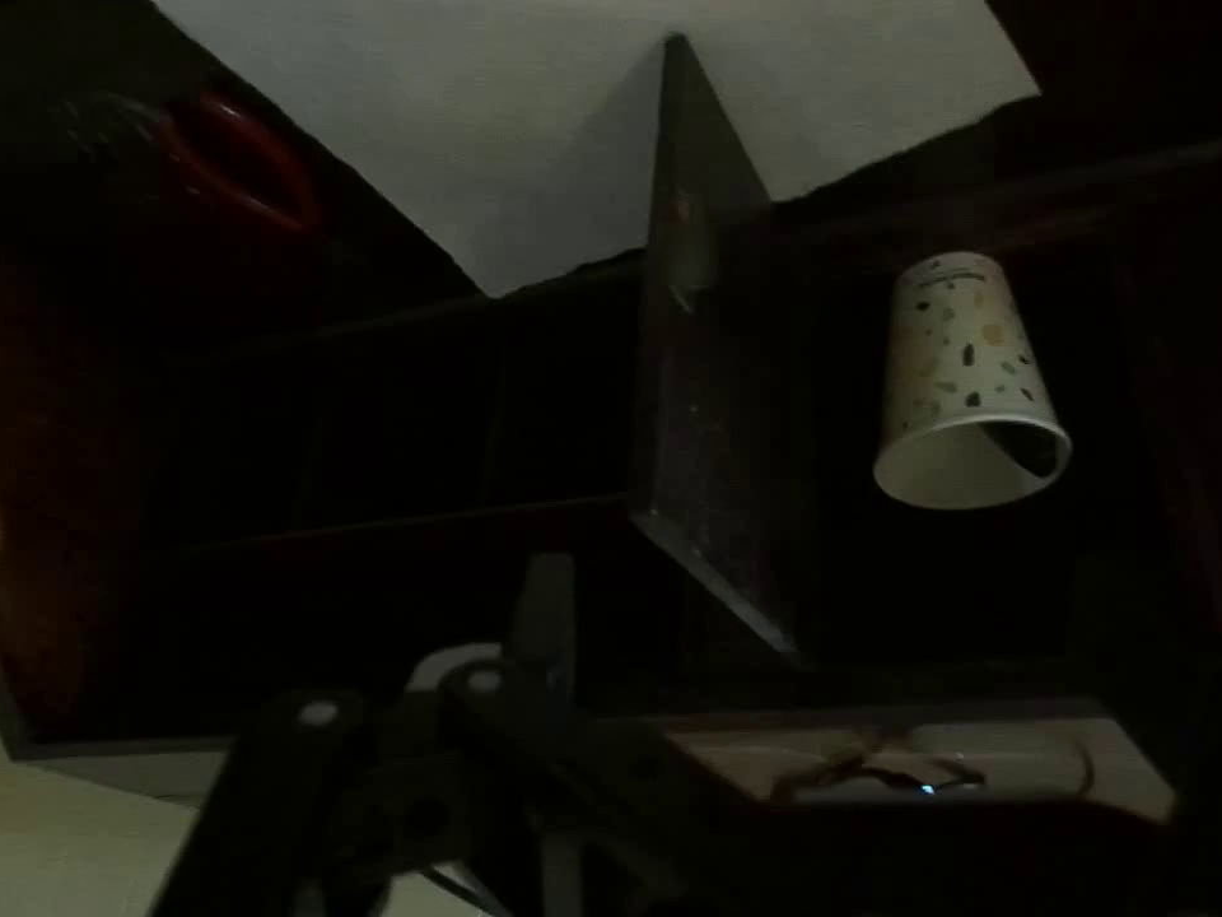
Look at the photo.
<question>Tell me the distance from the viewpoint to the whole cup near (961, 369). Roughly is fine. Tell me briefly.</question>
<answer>The range from the camera to the whole cup near (961, 369) is 0.43 m.</answer>
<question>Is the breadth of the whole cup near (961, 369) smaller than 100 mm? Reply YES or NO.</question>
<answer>YES</answer>
